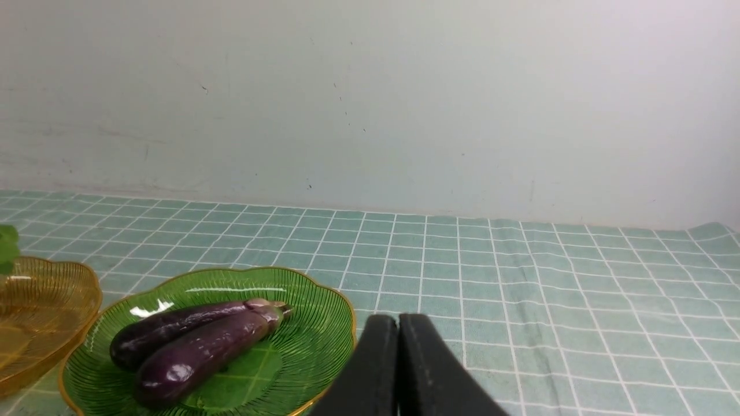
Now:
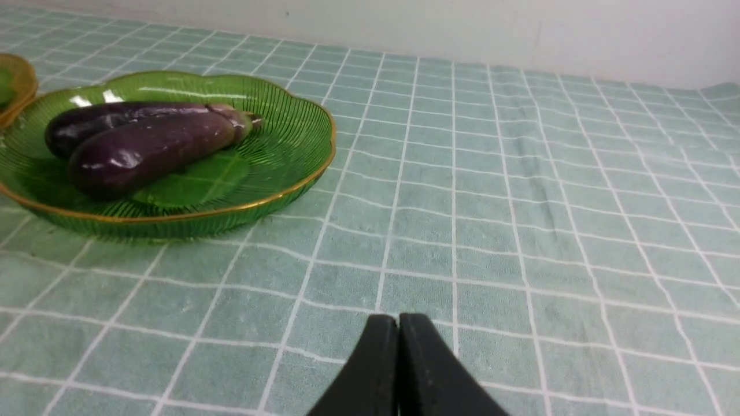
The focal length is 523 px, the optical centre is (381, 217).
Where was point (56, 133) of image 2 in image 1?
[120, 346]
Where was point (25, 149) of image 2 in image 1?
[92, 362]
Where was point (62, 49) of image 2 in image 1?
[115, 240]
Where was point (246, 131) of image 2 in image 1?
[278, 323]
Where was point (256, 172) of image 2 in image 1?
[288, 364]
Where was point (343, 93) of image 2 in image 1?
[361, 265]
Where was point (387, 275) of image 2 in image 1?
out of view
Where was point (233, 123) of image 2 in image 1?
[267, 318]
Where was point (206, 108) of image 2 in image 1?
[243, 305]
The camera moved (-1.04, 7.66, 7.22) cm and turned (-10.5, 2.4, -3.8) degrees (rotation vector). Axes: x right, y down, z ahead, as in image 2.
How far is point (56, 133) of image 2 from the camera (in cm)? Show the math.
Same point in image 1: (120, 346)
Lens distortion: small
Corrected for the turn = (120, 346) rotated by (10.5, -2.4, 3.8) degrees = (94, 231)
Disparity in y = 231 - 133 = 98 px
Pixels from centre = 231 - 217 = 14 px
Depth = (focal length * move down - pixels from centre * move ahead) / disparity = (523 * 7.66 - 14 * 7.22) / 98 = (4006.18 - 101.08) / 98 = 3905.1 / 98 = 39.8 cm
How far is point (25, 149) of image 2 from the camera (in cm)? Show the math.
Same point in image 1: (92, 362)
Lens distortion: small
Corrected for the turn = (92, 362) rotated by (10.5, -2.4, 3.8) degrees = (66, 245)
Disparity in y = 245 - 149 = 96 px
Pixels from centre = 245 - 217 = 28 px
Depth = (focal length * move down - pixels from centre * move ahead) / disparity = (523 * 7.66 - 28 * 7.22) / 96 = (4006.18 - 202.16) / 96 = 3804.02 / 96 = 39.6 cm
